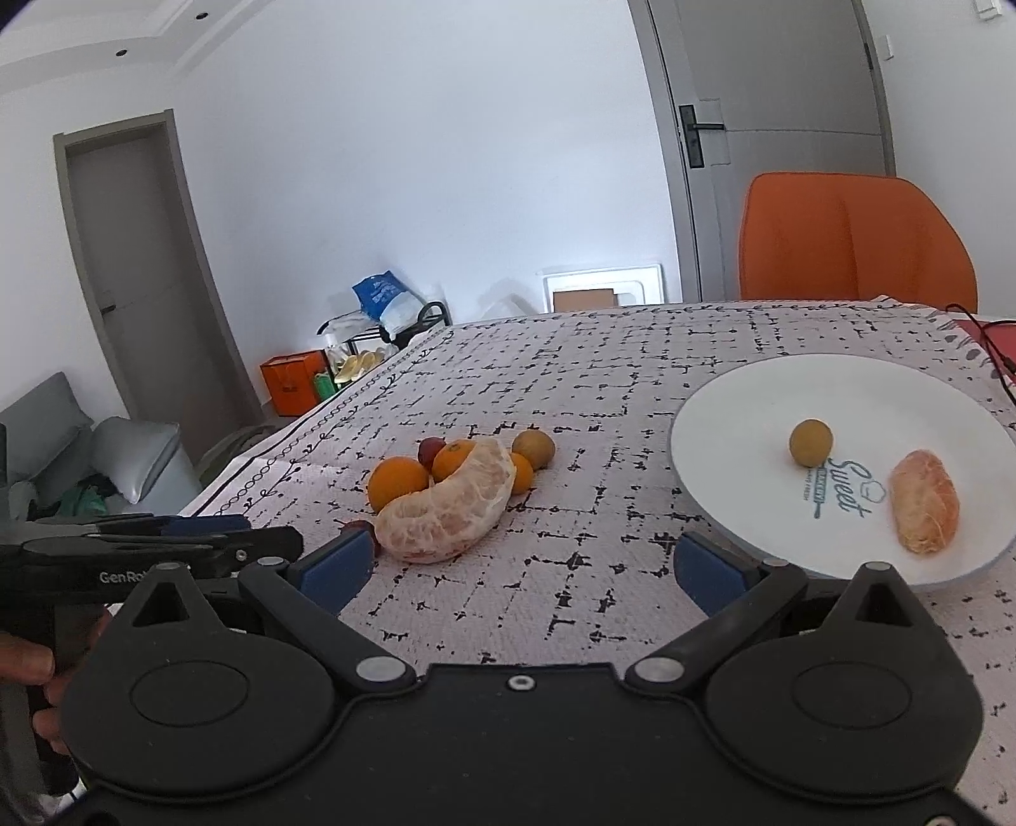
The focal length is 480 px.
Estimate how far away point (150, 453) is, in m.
1.229
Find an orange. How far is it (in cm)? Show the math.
Pixel: (399, 483)
Endpoints: (367, 493), (422, 465)
Apparent size = √((422 - 367)² + (493 - 465)²) = 62 px
Real size ≈ 3.7 cm
Distance = focal length × real size / apparent size = 480 × 3.7 / 62 = 28.6 cm
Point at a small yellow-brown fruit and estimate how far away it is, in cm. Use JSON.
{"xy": [810, 440], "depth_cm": 22.6}
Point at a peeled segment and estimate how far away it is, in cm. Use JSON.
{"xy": [922, 509], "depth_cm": 16.0}
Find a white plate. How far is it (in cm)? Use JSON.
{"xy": [762, 407], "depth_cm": 26.9}
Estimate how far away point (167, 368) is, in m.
2.047
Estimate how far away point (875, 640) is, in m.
0.051
